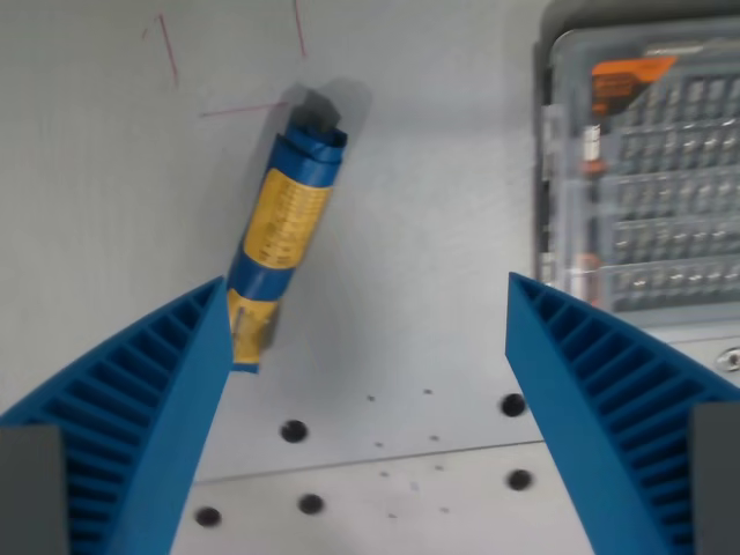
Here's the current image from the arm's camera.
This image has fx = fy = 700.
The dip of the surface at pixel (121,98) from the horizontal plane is 0 degrees.
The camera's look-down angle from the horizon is 64 degrees.
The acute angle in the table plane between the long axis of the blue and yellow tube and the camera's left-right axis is 68 degrees.
